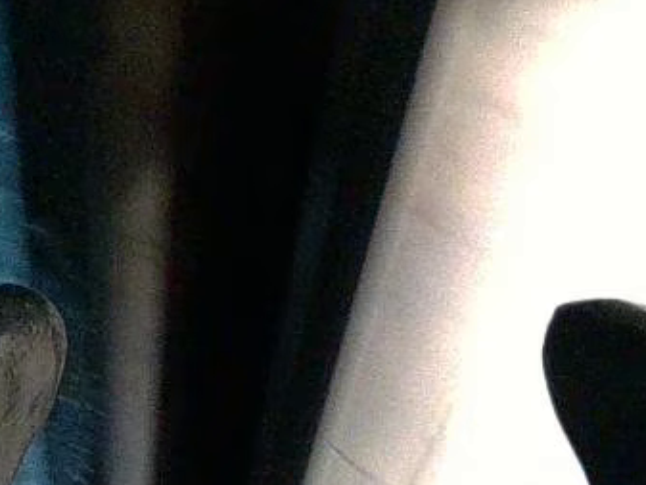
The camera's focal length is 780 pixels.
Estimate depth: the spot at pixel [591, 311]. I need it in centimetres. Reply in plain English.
10.0 centimeters, roughly.
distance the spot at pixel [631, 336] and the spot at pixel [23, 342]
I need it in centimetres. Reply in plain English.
Around 6.9 centimeters.
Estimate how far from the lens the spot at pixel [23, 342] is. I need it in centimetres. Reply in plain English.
I'd say 8.6 centimeters.
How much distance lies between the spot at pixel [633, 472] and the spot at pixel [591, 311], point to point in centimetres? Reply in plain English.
Looks like 2.0 centimeters.
